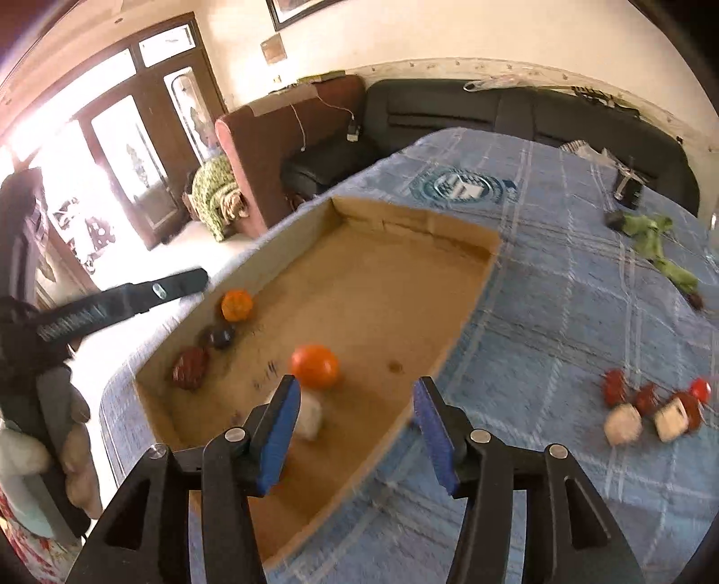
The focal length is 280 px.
how far is it the orange at (x=315, y=366) to the spot at pixel (x=343, y=325)
(Unit: inches) Roughly is fine.

about 2 inches

What's the distance from my viewpoint to the orange at (x=315, y=366) (inches)? Roughly is fine.

about 7 inches

Report the depth value at the spot at pixel (x=477, y=136). (Unit: inches) Roughly is fine.

about 18 inches

distance camera the spot at pixel (x=255, y=184)
(Unit: inches) Roughly is fine.

about 52 inches

Checking: how far is the spot at pixel (x=197, y=437) from my camera right now (inches)? Roughly is fine.

about 7 inches

Guess how far the spot at pixel (x=387, y=299) is from the lens. (Unit: inches) Roughly is fine.

about 9 inches

How far off is the spot at pixel (x=191, y=233) from whoever took this picture (inches)? Roughly is fine.

about 93 inches

How far back from the lens is the spot at pixel (x=190, y=209) (inches)? Roughly is fine.

about 90 inches

